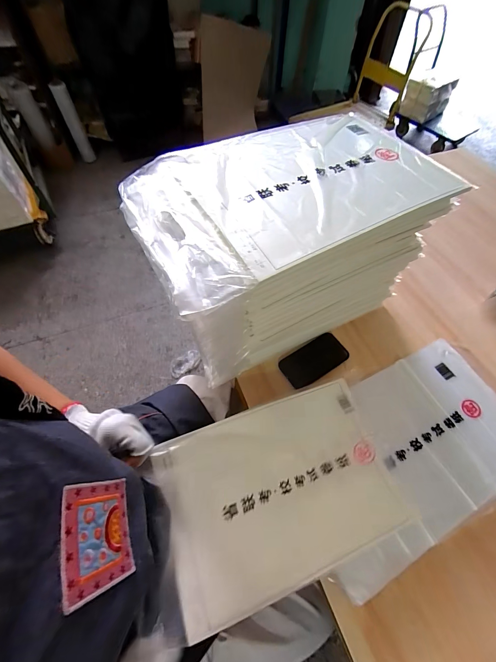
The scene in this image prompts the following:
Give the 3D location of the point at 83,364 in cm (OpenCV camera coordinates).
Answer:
(-90.7, 18.4, 160.6)

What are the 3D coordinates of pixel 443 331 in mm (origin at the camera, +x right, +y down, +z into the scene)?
(466, 2, 657)

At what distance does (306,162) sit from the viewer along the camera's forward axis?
434 millimetres

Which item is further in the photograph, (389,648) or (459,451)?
(459,451)

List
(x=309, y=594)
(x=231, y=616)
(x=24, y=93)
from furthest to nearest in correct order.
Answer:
1. (x=24, y=93)
2. (x=309, y=594)
3. (x=231, y=616)

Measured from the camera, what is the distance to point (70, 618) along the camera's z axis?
19.3cm

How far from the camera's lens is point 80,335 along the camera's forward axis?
163.2 cm

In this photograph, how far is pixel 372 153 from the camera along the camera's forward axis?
1.503 feet

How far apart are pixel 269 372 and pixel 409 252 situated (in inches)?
14.26

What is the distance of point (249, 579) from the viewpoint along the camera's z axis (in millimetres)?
374

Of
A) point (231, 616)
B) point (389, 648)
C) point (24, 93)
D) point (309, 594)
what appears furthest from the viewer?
point (24, 93)

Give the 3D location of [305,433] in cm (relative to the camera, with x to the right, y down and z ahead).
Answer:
(10.4, 18.3, 49.9)

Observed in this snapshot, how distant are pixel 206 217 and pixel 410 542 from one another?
1.902 ft

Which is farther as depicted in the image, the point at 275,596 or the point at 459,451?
the point at 459,451

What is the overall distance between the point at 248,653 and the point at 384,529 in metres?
0.28

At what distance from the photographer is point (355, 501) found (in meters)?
0.46

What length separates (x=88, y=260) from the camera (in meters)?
1.92

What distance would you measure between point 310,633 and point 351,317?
1.961 ft

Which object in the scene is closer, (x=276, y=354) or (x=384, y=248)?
(x=384, y=248)

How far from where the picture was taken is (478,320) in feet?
2.17

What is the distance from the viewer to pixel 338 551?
407mm

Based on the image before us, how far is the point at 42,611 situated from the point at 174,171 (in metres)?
0.48
